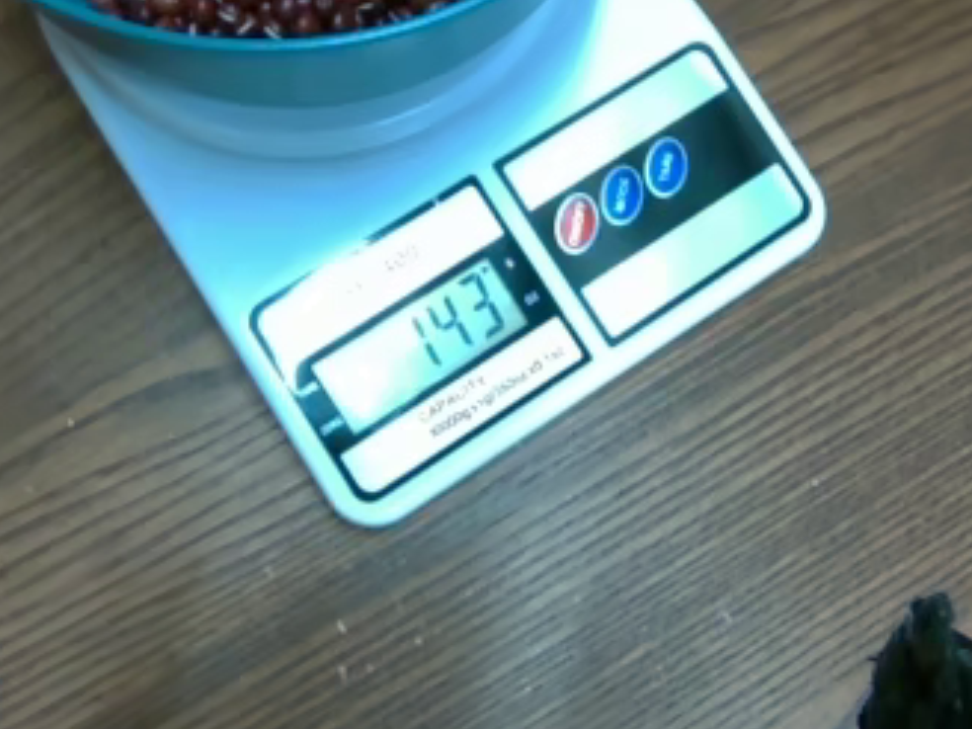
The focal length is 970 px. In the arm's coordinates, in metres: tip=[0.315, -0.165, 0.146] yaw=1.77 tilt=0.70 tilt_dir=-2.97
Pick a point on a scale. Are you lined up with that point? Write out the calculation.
Scale: pixel (194, 205)
Where the gripper would land if lowered straight down: (410, 607)
Offset right in the picture ~ -0.056 m
Offset up in the picture ~ 0.097 m
Picture right, in the arm's axes = (cos(yaw), sin(yaw)) = (cos(1.77), sin(1.77)) = (-0.198, 0.980)
Picture up, in the arm's axes = (-sin(yaw), cos(yaw)) = (-0.980, -0.198)
Move = offset right * picture right + offset up * picture up = -0.056 * (-0.198, 0.980) + 0.097 * (-0.980, -0.198) = (-0.084, -0.074) m
Goal = tip + move = (0.315, -0.165) + (-0.084, -0.074) = (0.231, -0.239) m
Length of the move = sqrt((-0.084)**2 + (-0.074)**2) = 0.112 m
Lined up (within 0.02 m)? 0.112 >= 0.02, so no
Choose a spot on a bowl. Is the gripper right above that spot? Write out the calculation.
Bowl: pixel (342, 63)
Where the gripper would land if lowered straight down: (410, 607)
Offset right in the picture ~ -0.015 m
Offset up in the picture ~ 0.099 m
Picture right, in the arm's axes = (cos(yaw), sin(yaw)) = (cos(1.77), sin(1.77)) = (-0.198, 0.980)
Picture up, in the arm's axes = (-sin(yaw), cos(yaw)) = (-0.980, -0.198)
Move = offset right * picture right + offset up * picture up = -0.015 * (-0.198, 0.980) + 0.099 * (-0.980, -0.198) = (-0.094, -0.034) m
Goal = tip + move = (0.315, -0.165) + (-0.094, -0.034) = (0.221, -0.199) m
Length of the move = sqrt((-0.094)**2 + (-0.034)**2) = 0.100 m
Lined up (within 0.02 m)? 0.100 >= 0.02, so no
